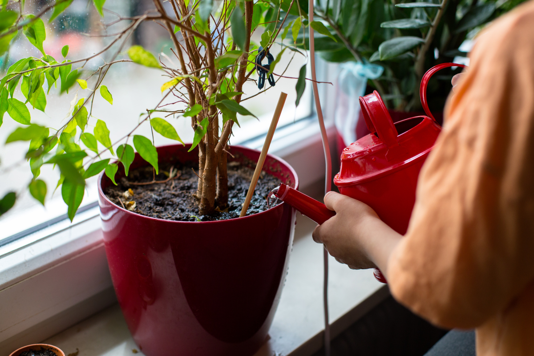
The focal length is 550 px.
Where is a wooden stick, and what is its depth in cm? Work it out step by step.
Pixel: (264, 152)
Endpoints: (241, 216), (284, 93)
Size in pixels = sqrt((284 - 241)^2 + (216 - 93)^2) = 130 px
Real size ≈ 15.7 cm
Distance = focal length * real size / size in pixels = 550 * 15.7 / 130 = 66.4 cm
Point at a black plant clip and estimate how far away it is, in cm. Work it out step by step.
Pixel: (264, 67)
Endpoints: (262, 47), (262, 88)
Size in pixels = 88 - 47 = 41 px
Real size ≈ 4.7 cm
Distance = focal length * real size / size in pixels = 550 * 4.7 / 41 = 63.0 cm
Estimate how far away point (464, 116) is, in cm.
44.4
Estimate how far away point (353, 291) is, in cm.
96.5
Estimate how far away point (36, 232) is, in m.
0.818
